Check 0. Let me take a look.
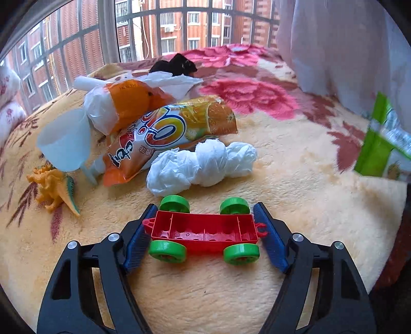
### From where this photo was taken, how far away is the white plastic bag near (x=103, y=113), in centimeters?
11.9

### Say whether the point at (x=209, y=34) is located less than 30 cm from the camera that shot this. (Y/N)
N

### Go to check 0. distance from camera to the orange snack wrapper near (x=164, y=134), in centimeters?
13.2

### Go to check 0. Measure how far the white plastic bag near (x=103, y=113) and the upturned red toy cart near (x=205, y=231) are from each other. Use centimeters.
13.5

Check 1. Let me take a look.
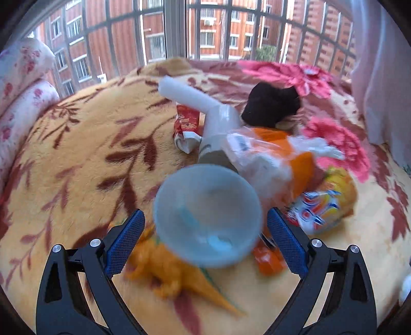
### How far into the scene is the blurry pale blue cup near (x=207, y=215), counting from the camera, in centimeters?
9.5

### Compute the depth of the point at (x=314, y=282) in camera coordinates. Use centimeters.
4.0

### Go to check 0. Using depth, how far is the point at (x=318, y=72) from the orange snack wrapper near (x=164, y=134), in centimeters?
45.6

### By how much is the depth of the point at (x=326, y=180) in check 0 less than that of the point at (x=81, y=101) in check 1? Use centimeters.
17.2

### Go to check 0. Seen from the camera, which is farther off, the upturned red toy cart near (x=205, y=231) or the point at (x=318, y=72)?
point at (x=318, y=72)

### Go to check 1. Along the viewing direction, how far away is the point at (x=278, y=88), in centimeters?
21.2

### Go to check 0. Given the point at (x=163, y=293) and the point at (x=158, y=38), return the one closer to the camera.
point at (x=163, y=293)

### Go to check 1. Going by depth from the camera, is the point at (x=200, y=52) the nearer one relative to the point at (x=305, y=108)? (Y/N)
N

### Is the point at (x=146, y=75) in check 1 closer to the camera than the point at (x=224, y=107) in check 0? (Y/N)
N

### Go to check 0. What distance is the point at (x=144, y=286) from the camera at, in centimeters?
6.6

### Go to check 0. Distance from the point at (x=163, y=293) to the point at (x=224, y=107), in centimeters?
16.4

